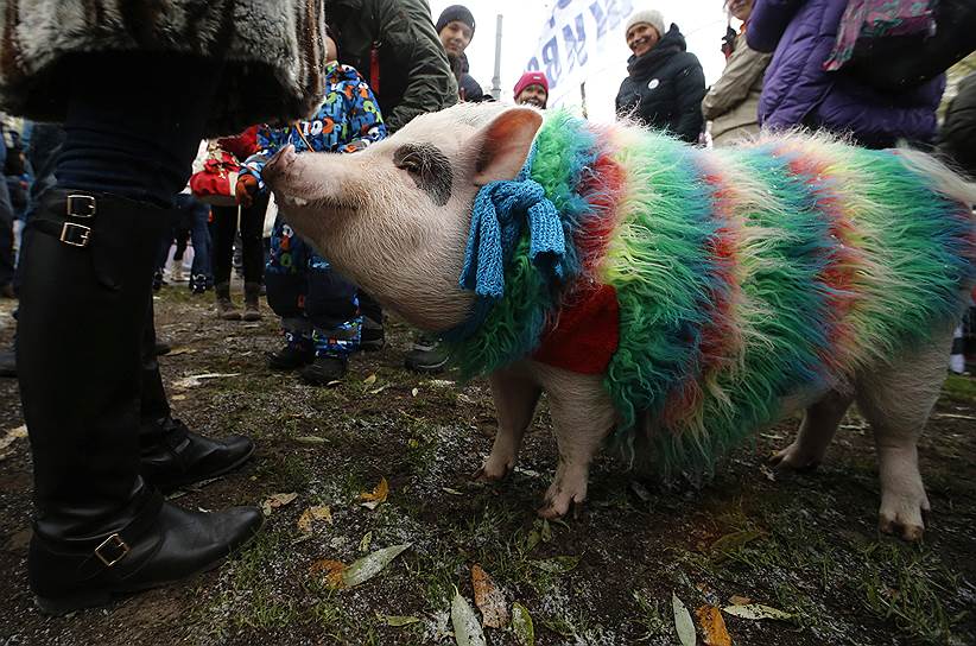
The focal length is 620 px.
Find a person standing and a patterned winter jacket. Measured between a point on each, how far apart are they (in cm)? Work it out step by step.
Person standing: at (297, 261), depth ~ 175.8 cm
Patterned winter jacket: at (328, 124), depth ~ 161.6 cm
Difference across the image ~ 36.9 cm
Depth difference = 175.8 - 161.6 = 14.2 cm
Straight-line distance = sqrt(difference across the image**2 + depth difference**2) = sqrt(36.9**2 + 14.2**2) = 39.5 cm
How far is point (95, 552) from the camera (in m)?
0.81
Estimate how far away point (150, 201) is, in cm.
79.8
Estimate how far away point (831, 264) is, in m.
0.98
